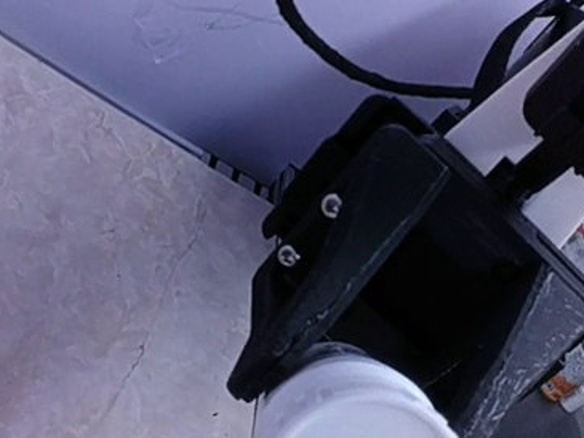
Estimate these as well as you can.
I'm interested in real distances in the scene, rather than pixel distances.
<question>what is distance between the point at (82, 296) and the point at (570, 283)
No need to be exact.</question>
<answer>Straight line: 34cm.</answer>
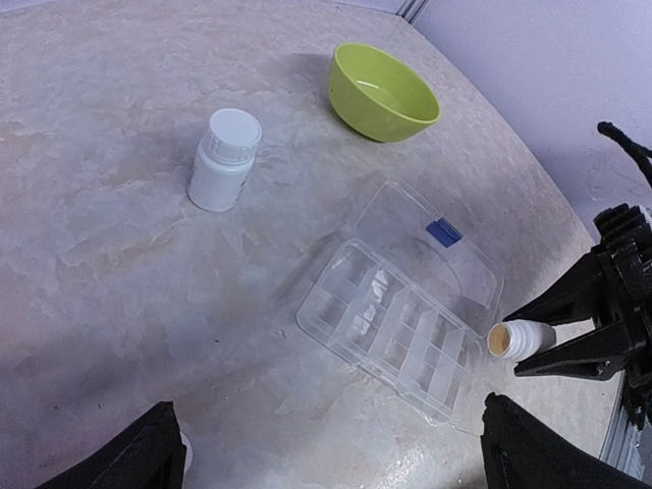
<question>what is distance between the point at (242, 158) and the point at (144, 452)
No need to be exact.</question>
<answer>Straight line: 14cm.</answer>
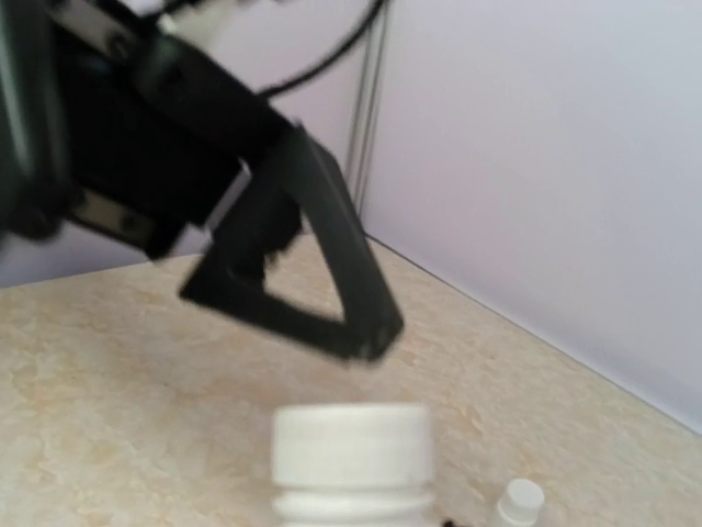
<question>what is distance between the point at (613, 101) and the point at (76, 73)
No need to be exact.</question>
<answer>Straight line: 64cm.</answer>
